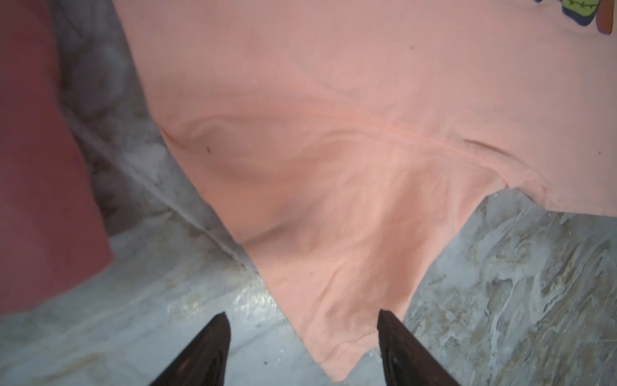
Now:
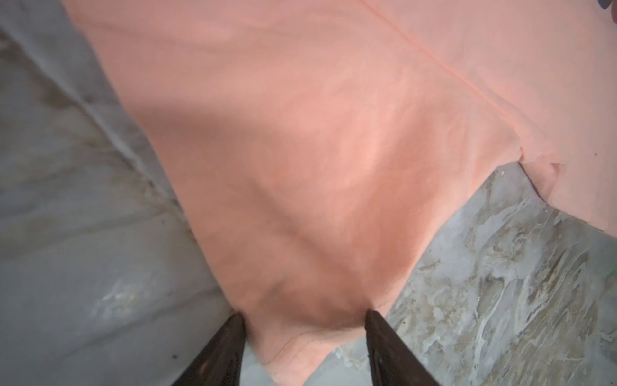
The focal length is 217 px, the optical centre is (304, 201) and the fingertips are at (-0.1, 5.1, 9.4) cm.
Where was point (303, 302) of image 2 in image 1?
[340, 323]
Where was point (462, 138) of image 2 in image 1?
[445, 190]
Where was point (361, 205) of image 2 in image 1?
[372, 253]
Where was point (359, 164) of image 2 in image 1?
[368, 222]
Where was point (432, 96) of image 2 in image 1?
[417, 162]
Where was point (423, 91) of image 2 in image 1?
[410, 160]
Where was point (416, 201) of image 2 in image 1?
[411, 247]
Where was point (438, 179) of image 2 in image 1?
[426, 229]
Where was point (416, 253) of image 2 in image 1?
[414, 284]
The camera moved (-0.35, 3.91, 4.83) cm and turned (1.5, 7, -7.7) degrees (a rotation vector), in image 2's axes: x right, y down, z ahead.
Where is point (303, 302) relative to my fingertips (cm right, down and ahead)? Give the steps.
Match in image 1: (340, 323)
Lens distortion: small, but non-square pixels can throw off triangulation
Depth by eye ≈ 10.0 cm
Right of the camera ≈ 0.0 cm
Down from the camera ≈ 4.3 cm
From the fingertips = (right, down, depth) − fingertips = (0.0, 4.3, 10.0) − (-0.1, 5.1, 9.4) = (0.1, -0.8, 0.6) cm
Between the fingers? maybe
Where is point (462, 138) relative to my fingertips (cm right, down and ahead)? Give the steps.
Match in image 1: (445, 190)
Lens distortion: small
Corrected for the turn = (445, 190) rotated by (-1.5, -7, 7.7) degrees = (410, 212)
Shift in y = 212 − 138 = 74 px
Pixels from centre = 212 − 201 = 11 px
Depth = (focal length × move down − pixels from centre × move ahead) ÷ shift = (217 × 3.91 − 11 × 4.83) ÷ 74 = (848.47 − 53.13) ÷ 74 = 795.34 ÷ 74 = 10.7 cm
Right of the camera ≈ 7.8 cm
Down from the camera ≈ -2.9 cm
From the fingertips = (right, down, depth) − fingertips = (7.8, -2.9, 10.7) − (-0.1, 5.1, 9.4) = (7.9, -8.0, 1.3) cm
Between the fingers? no
